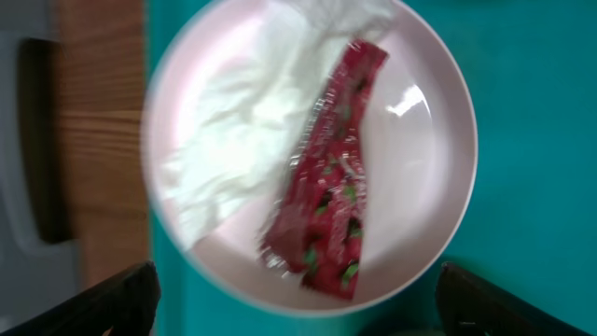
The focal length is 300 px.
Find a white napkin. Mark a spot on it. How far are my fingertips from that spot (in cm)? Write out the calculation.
Where the fingertips would meet: pixel (295, 277), depth ≈ 9.5 cm
White napkin: pixel (225, 168), depth ≈ 20.5 cm
Forward = object depth − fingertip depth = 20.5 − 9.5 = 11.0 cm
Right of the fingertips ≈ -4.8 cm
Down from the fingertips ≈ -3.3 cm
Distance = √(forward² + right² + down²) = √(11.0² + (-4.8)² + (-3.3)²) = 12.4 cm
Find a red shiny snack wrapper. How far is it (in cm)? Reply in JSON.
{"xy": [328, 148], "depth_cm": 16.6}
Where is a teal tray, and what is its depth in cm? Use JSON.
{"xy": [520, 42], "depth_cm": 15.6}
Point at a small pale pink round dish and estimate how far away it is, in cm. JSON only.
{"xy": [420, 125], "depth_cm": 16.8}
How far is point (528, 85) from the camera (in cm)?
15.8
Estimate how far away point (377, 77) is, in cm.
17.3
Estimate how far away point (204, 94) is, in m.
0.200
